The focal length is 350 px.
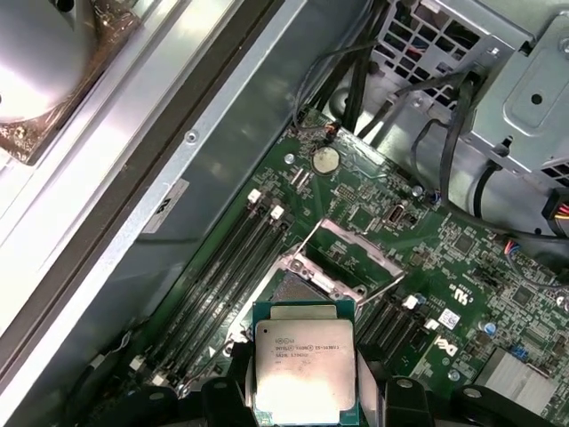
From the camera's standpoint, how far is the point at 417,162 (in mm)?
285

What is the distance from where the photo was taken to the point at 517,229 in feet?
0.916

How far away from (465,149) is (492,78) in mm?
94

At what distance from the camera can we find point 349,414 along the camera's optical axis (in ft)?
0.472

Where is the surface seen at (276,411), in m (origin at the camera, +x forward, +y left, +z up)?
(0.143, 0.004, -0.079)

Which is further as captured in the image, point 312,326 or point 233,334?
point 233,334

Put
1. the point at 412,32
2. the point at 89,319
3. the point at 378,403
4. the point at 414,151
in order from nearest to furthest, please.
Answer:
the point at 378,403 → the point at 89,319 → the point at 412,32 → the point at 414,151

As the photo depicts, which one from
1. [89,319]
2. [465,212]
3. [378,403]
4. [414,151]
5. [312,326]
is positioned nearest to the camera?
[378,403]

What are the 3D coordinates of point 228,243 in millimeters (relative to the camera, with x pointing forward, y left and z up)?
(269, 43, -19)

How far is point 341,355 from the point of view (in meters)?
0.145

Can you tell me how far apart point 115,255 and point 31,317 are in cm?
3.6

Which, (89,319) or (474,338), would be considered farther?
(474,338)

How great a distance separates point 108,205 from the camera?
122 mm

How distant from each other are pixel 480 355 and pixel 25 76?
1.328ft

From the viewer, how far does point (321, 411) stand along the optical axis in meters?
0.142

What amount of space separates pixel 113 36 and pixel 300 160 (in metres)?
0.195

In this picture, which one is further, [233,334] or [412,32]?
[233,334]

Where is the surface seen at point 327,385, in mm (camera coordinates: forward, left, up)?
(143, -18, -68)

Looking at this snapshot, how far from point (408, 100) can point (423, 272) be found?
0.457 ft

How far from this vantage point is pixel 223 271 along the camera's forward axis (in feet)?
0.877

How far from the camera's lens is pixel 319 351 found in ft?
0.476

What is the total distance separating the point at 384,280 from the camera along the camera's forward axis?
10.50 inches

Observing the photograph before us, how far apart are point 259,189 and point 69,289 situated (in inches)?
6.61
